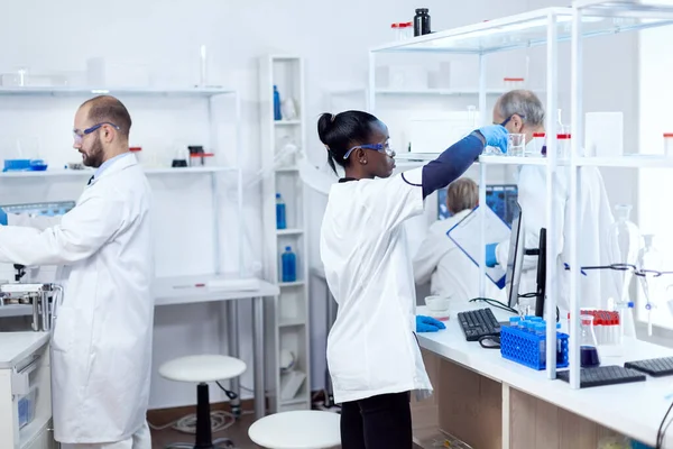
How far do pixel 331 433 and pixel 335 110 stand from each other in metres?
2.54

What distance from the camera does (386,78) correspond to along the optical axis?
4781 millimetres

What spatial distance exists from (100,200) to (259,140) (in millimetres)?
1701

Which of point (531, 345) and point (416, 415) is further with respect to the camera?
point (416, 415)

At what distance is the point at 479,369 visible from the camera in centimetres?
236

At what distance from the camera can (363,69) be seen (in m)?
4.84

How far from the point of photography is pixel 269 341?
15.0ft

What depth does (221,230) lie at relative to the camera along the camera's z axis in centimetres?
461

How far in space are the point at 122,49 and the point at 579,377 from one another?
123 inches

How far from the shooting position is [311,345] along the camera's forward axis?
15.8 ft

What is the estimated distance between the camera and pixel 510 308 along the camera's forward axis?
9.52 ft

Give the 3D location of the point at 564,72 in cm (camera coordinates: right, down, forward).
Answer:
(140, -93, 521)

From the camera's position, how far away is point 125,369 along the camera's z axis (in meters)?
3.10

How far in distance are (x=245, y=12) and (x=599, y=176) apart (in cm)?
225

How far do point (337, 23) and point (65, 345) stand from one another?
254cm

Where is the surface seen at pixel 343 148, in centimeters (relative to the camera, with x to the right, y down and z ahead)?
(2, -22, 251)

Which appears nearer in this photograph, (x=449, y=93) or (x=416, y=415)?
(x=416, y=415)

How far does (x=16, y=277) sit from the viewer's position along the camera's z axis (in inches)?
124

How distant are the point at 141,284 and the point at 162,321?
1.38 metres

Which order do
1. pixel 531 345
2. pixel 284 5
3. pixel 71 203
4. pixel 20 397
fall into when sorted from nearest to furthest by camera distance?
pixel 531 345 → pixel 20 397 → pixel 71 203 → pixel 284 5

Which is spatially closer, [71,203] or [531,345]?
[531,345]

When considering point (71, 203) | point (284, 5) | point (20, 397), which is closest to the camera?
point (20, 397)

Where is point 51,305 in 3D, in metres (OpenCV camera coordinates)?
(-1.01, 0.29, 3.02)
